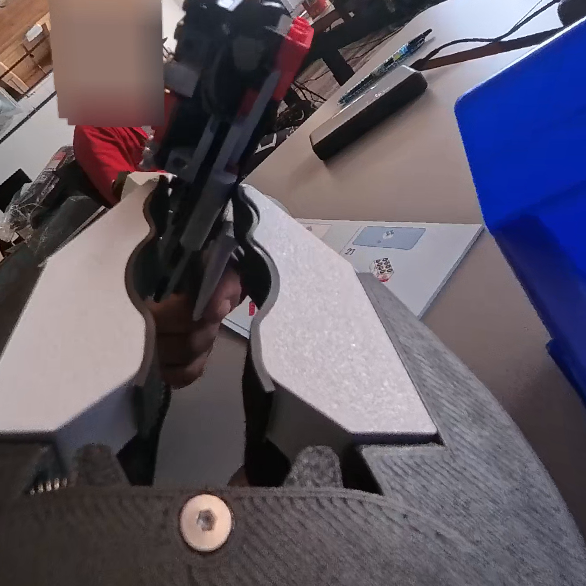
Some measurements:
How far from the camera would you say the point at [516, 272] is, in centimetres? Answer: 17.1cm
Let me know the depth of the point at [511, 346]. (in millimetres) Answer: 215mm
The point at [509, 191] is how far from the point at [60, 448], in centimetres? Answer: 17.7cm
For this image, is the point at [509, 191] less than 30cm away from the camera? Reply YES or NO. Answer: YES
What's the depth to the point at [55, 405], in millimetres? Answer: 64mm
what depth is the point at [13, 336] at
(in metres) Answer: 0.071m
